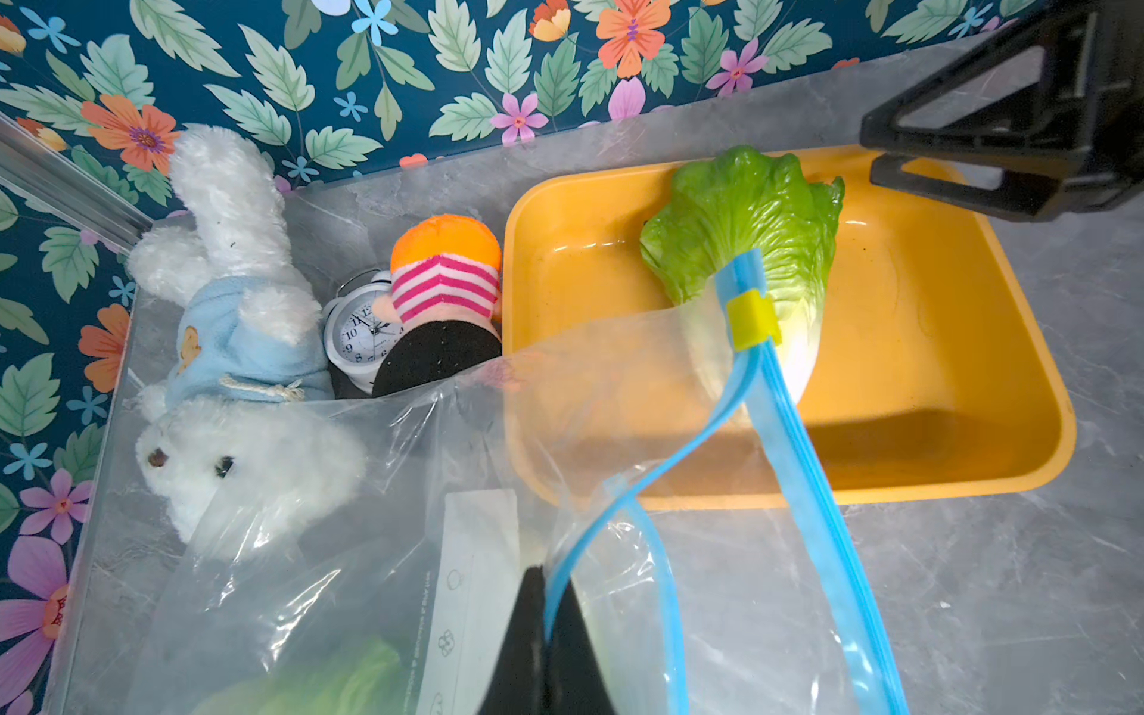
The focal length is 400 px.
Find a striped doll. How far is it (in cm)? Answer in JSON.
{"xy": [443, 299], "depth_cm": 29.0}
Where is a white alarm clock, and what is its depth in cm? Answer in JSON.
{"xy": [359, 338], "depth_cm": 33.7}
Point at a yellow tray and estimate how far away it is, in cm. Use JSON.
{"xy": [935, 406], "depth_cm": 30.6}
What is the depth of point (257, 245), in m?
0.313
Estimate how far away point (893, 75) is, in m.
0.429
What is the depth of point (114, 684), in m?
0.309
